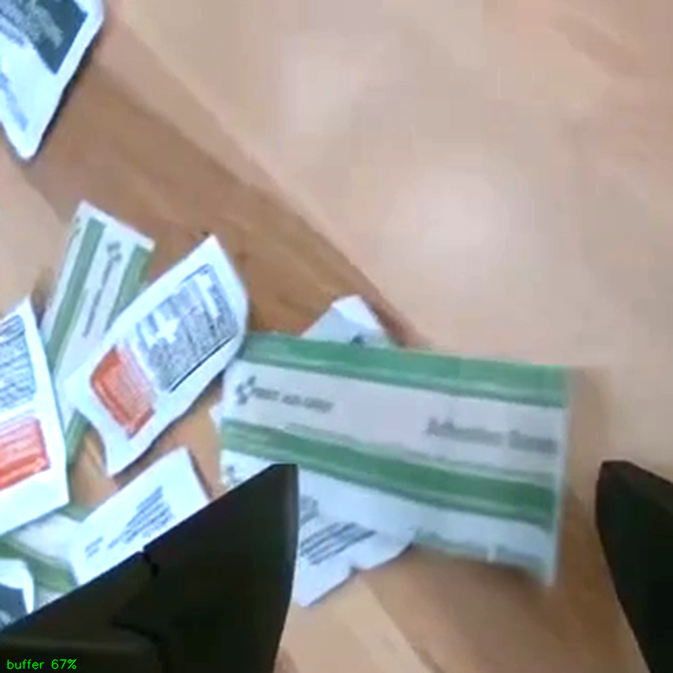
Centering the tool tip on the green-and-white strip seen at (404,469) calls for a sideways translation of 0.009 m left.
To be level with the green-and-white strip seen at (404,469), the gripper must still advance 0.017 m.
